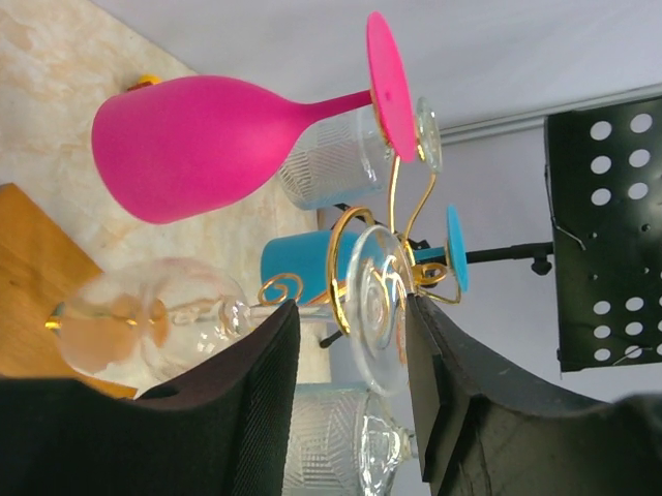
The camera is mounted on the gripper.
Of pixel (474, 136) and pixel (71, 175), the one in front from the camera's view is pixel (71, 175).
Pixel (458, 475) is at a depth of 0.075 meters.
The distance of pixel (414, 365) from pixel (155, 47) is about 0.594 meters.
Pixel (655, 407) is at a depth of 0.031 meters.
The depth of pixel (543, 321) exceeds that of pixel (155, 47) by 0.274 meters.
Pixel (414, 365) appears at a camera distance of 0.120 meters.
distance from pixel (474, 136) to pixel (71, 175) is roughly 0.748 meters
